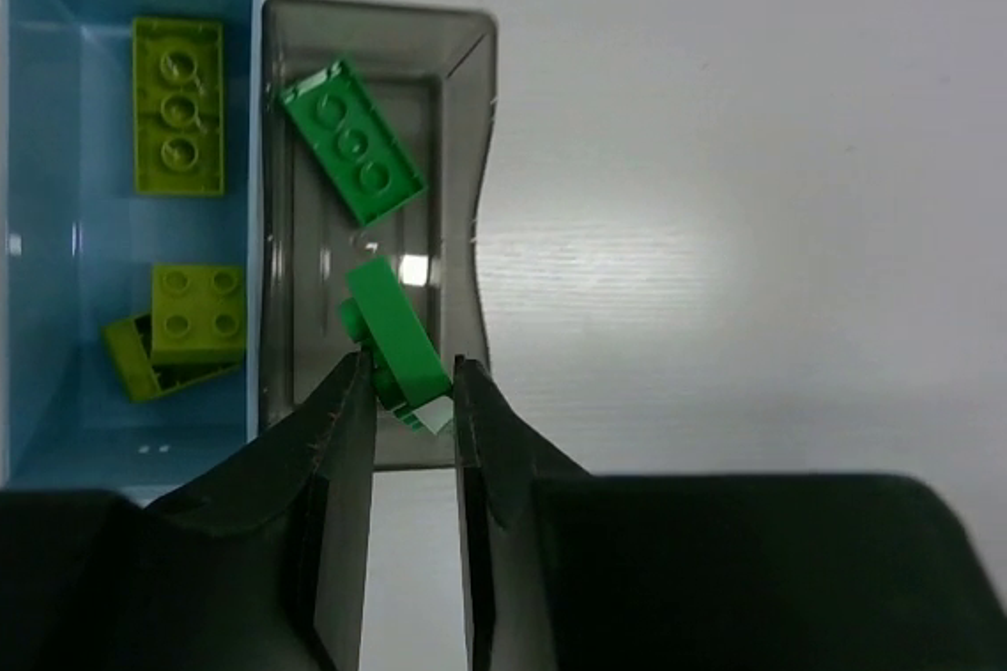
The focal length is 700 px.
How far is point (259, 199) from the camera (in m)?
0.22
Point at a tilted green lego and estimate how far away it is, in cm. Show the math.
Location: (393, 323)
Endpoints: (355, 270), (437, 434)
Size in pixels = √((437 - 355)² + (434 - 270)²) = 183 px
Physical size ≈ 3.9 cm
Depth = focal length × physical size / size in pixels = 700 × 3.9 / 183 = 14.9 cm
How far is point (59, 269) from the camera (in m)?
0.25
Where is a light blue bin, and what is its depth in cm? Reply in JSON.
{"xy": [52, 124], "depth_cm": 24.0}
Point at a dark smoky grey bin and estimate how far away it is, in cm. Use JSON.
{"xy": [469, 124], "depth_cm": 30.6}
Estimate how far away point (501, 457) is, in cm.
9.0
